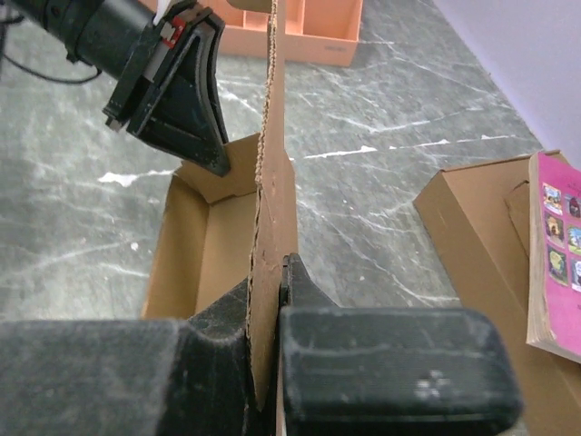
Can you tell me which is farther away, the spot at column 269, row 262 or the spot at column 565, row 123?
the spot at column 565, row 123
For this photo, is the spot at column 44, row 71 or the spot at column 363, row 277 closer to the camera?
the spot at column 363, row 277
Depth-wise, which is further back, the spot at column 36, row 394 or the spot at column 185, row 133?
the spot at column 185, row 133
